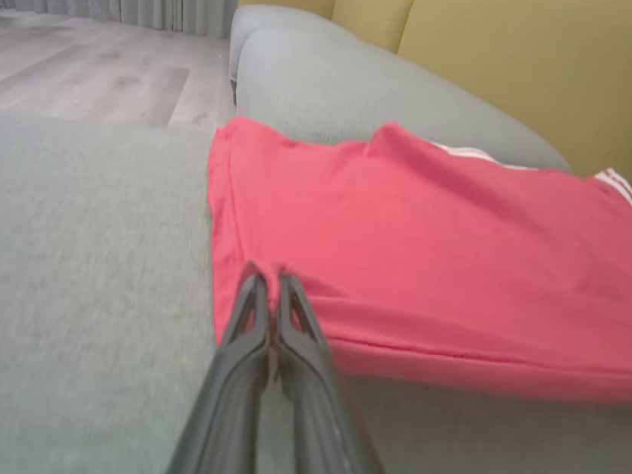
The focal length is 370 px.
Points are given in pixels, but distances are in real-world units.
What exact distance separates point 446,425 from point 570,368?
0.056 m

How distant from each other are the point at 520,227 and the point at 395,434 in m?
0.202

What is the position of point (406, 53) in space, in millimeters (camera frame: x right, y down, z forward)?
(337, -695, 1484)

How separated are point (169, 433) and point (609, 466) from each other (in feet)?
0.559

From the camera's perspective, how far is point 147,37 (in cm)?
265.5

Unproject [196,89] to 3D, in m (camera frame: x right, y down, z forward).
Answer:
(-0.583, -0.726, 1.798)

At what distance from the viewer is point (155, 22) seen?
3.011 meters

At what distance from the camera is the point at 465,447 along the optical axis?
14.1cm

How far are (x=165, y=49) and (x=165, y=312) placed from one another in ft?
9.098

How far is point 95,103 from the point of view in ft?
4.504

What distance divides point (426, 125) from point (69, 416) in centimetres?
63.2

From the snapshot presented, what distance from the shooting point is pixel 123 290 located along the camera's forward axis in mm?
160

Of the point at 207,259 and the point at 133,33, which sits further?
the point at 133,33

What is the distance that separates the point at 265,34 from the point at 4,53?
1.487m

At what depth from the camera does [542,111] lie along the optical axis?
855 millimetres

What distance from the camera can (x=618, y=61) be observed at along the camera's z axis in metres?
0.711

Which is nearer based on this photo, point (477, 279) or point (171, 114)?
point (477, 279)

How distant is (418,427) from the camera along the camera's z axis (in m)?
0.143

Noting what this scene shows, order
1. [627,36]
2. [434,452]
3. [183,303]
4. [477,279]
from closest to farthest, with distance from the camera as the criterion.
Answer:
[434,452]
[183,303]
[477,279]
[627,36]

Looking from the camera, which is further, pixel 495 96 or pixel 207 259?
pixel 495 96

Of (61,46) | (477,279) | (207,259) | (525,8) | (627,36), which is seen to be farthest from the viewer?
(61,46)

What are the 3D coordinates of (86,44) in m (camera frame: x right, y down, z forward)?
(-1.392, -1.184, 2.145)

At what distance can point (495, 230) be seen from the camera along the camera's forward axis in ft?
0.893
